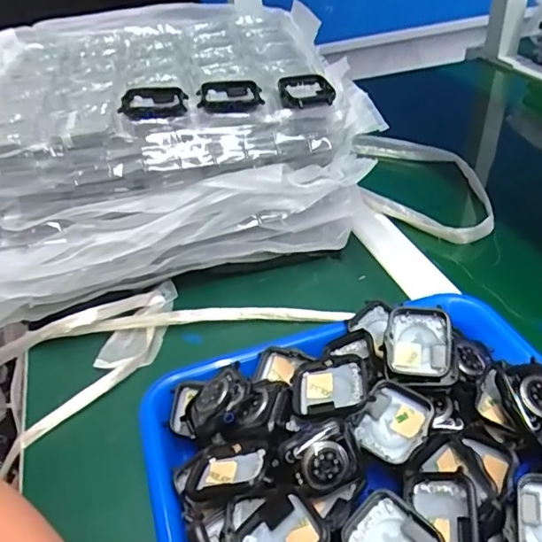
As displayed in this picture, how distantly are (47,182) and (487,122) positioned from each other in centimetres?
76.9

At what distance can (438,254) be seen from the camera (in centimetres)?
49.7

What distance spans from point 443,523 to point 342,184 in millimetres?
265

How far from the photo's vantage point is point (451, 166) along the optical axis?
595 millimetres

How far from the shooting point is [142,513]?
392 mm

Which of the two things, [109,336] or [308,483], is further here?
[109,336]

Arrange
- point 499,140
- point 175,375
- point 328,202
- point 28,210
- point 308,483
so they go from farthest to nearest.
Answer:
point 499,140, point 328,202, point 28,210, point 175,375, point 308,483

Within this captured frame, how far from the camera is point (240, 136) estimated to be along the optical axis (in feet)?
1.290

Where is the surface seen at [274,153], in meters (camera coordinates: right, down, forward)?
(0.003, -0.090, 0.405)

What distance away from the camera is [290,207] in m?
0.436

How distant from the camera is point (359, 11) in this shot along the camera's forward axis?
133.0 centimetres

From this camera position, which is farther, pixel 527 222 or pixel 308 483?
pixel 527 222

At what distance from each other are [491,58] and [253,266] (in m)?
0.631

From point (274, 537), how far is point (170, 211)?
0.805 feet

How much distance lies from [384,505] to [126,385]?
0.662 feet

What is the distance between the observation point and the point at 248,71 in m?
0.451

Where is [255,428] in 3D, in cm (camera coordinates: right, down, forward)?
(-0.9, 8.8, 29.8)

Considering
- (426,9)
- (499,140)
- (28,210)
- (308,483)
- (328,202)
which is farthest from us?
(426,9)

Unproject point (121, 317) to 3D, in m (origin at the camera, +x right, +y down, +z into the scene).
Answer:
(-0.119, 0.037, 0.424)

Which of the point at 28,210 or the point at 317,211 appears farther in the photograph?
the point at 317,211

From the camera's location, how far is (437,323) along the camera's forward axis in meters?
0.326

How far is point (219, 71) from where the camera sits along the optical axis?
1.473ft

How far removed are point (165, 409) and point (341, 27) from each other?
1252mm
